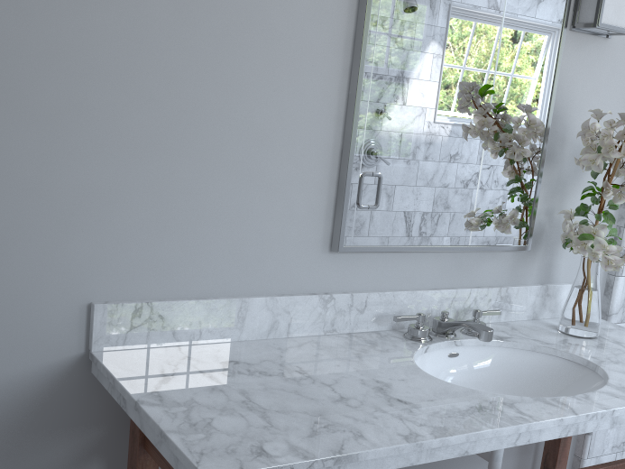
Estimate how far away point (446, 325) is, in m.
2.163
